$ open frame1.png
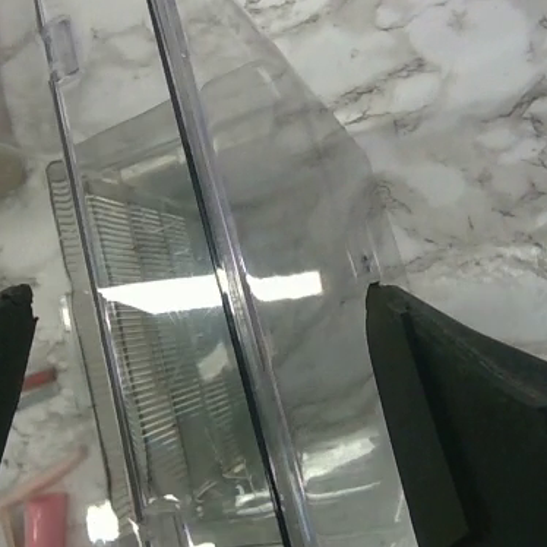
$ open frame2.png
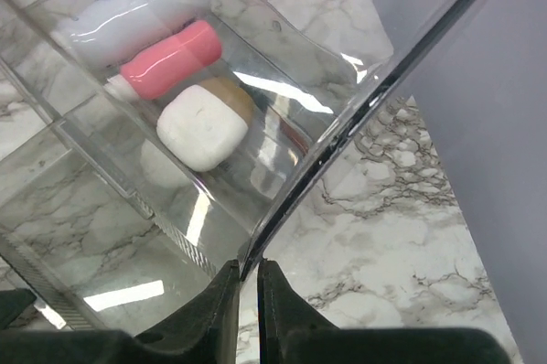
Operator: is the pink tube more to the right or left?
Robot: Left.
